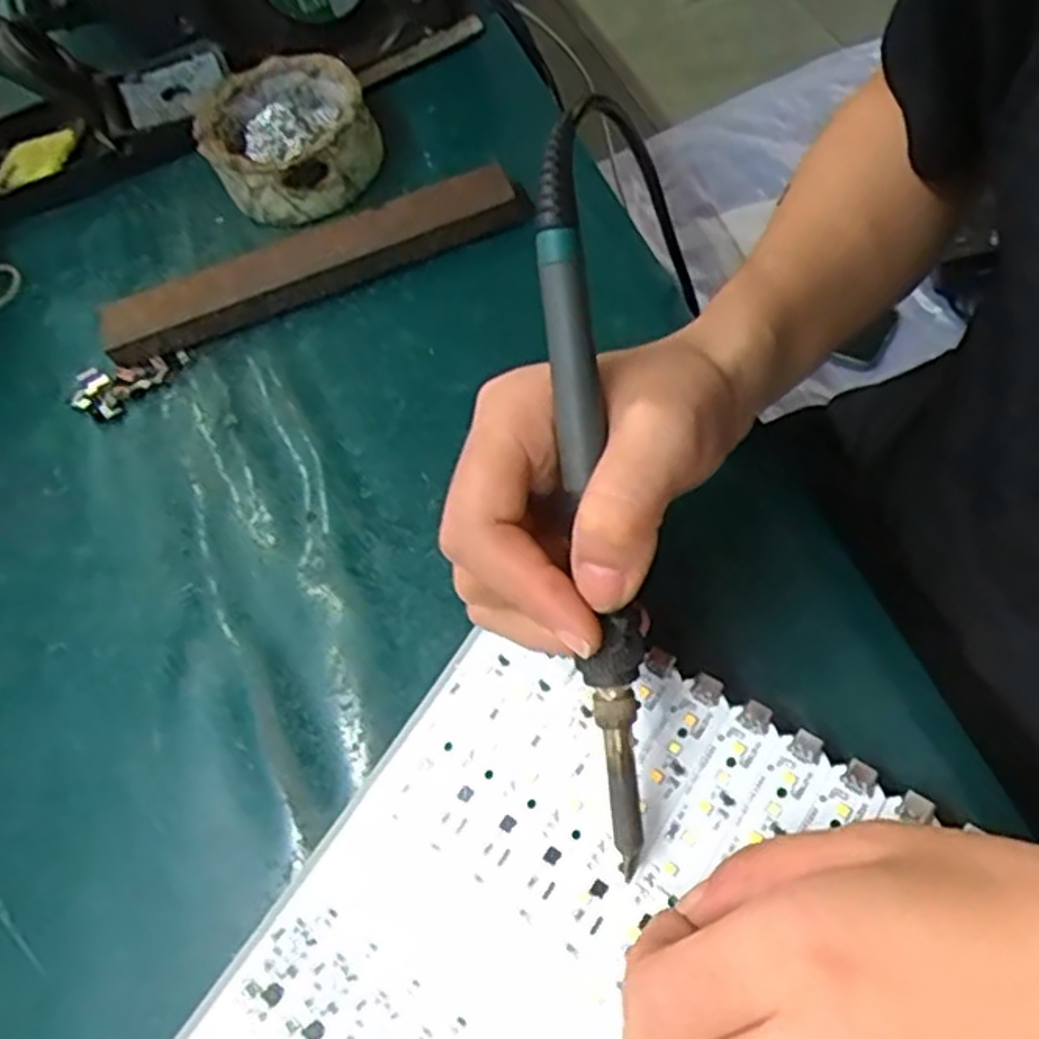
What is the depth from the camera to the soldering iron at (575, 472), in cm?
23.8
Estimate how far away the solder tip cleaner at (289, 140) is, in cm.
45.2
